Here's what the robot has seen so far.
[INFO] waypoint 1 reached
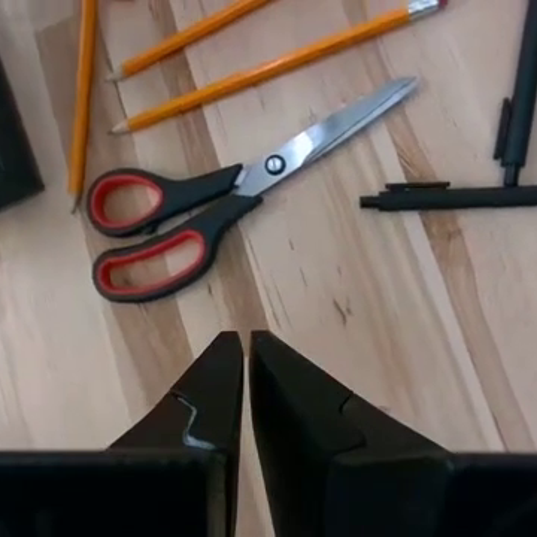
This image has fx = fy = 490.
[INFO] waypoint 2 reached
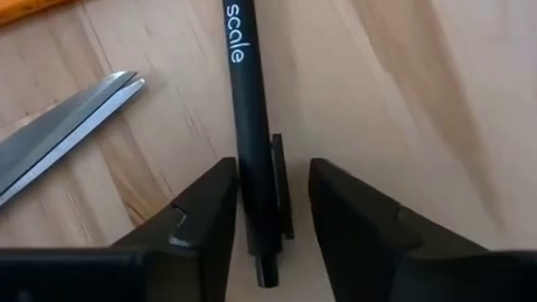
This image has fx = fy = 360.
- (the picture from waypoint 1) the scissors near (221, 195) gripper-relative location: left: 0 cm / up: 1 cm / forward: 16 cm
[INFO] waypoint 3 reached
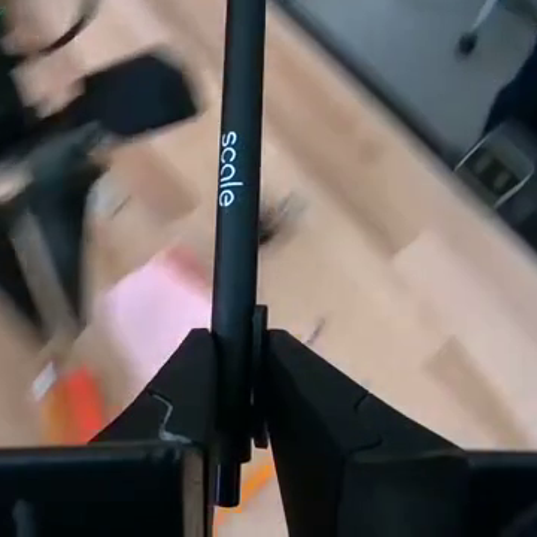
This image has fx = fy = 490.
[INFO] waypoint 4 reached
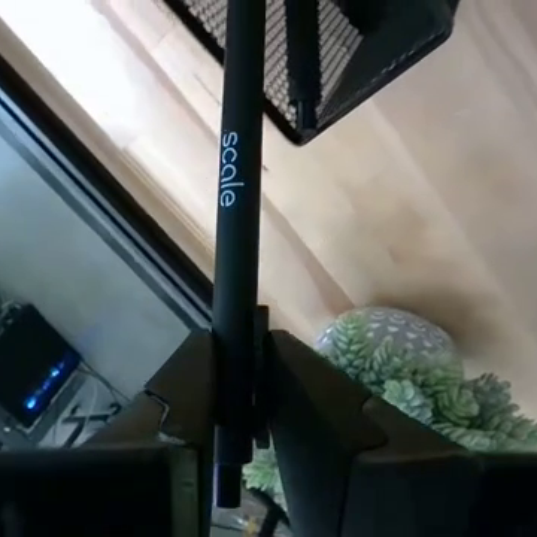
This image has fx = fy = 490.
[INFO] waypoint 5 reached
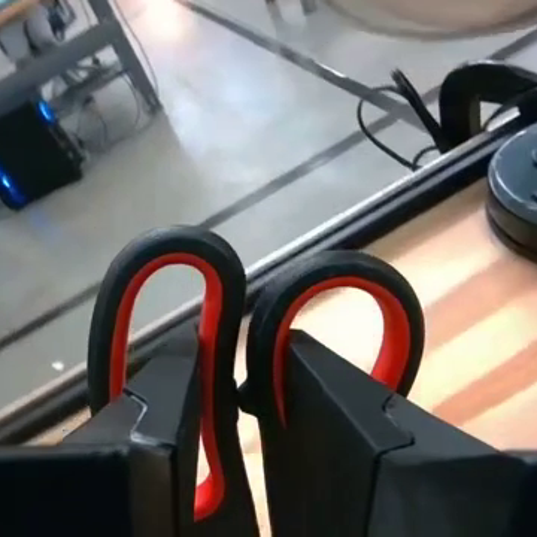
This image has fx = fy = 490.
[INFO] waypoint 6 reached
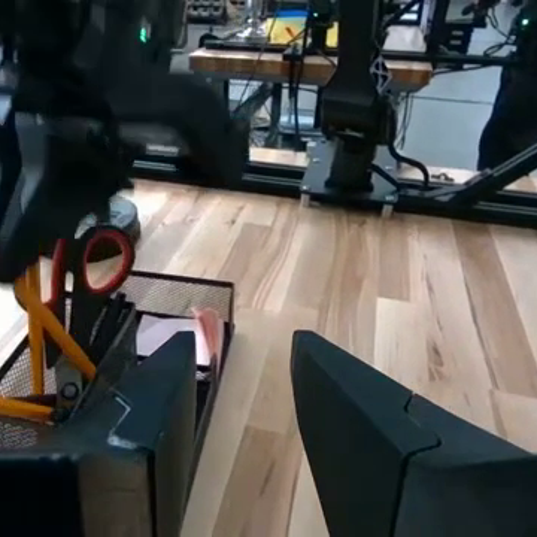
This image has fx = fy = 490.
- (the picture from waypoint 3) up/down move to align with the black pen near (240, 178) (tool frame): up: 4 cm
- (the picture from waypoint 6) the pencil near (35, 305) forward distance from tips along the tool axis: 13 cm
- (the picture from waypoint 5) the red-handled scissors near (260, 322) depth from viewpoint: 10 cm
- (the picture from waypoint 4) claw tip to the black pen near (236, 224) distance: 3 cm
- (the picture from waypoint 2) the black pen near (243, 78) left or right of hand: left
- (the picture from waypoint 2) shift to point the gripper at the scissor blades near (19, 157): left: 7 cm / up: 1 cm
